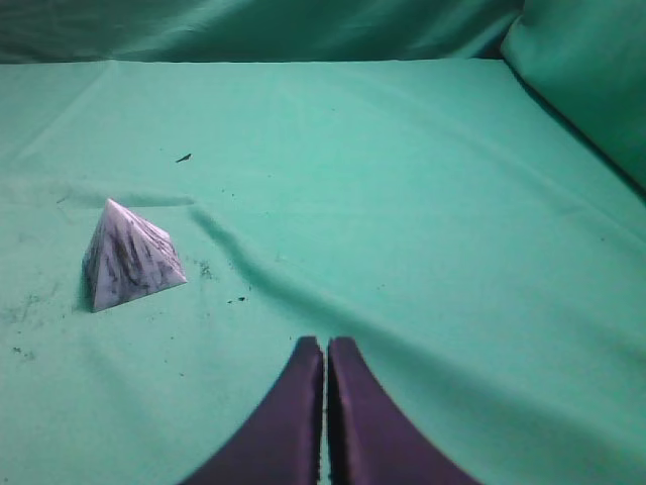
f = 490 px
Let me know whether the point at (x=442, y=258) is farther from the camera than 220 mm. Yes
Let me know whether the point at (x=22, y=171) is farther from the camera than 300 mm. Yes
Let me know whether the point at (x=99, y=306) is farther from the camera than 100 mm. Yes
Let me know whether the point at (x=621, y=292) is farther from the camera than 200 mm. Yes
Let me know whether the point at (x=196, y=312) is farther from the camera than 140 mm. Yes
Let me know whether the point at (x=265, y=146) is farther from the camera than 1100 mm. No
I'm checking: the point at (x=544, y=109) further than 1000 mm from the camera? No
